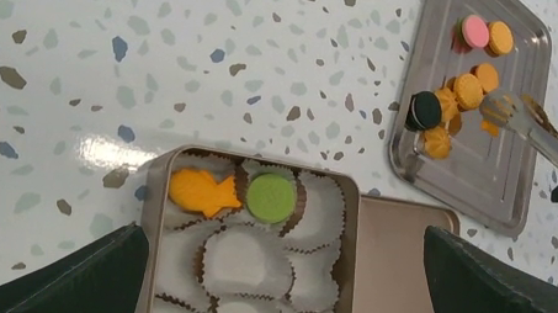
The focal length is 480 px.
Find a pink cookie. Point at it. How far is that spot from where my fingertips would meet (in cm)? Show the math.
Where the fingertips would meet: pixel (283, 233), depth ≈ 14.8 cm
Pink cookie: pixel (472, 26), depth ≈ 64.1 cm
Ahead = object depth − fingertip depth = 64.1 − 14.8 = 49.3 cm
Right of the fingertips ≈ 22.6 cm
Down from the fingertips ≈ -19.6 cm
Distance = √(ahead² + right² + down²) = √(49.3² + 22.6² + (-19.6)²) = 57.7 cm
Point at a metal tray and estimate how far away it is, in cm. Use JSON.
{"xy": [483, 180], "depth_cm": 63.5}
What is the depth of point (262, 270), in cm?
42.9
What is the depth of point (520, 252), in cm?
66.0
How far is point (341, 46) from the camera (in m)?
0.536
